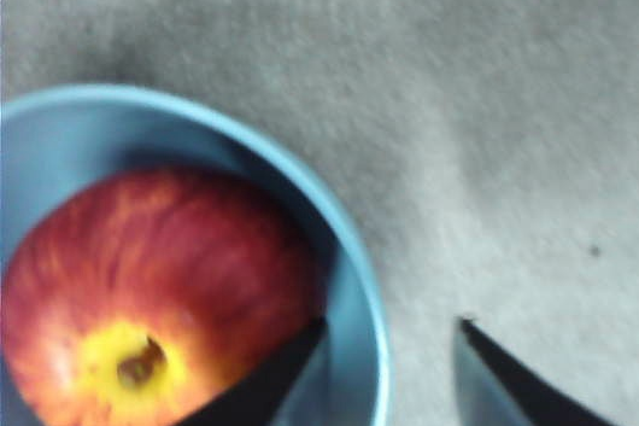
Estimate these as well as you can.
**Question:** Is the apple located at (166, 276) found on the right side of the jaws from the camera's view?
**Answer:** Nope

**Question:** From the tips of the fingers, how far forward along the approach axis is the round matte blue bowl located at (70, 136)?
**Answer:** ~19 mm

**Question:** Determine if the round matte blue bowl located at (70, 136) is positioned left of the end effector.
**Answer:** Yep

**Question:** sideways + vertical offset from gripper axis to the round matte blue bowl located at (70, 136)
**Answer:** Left by 80 mm / up by 44 mm

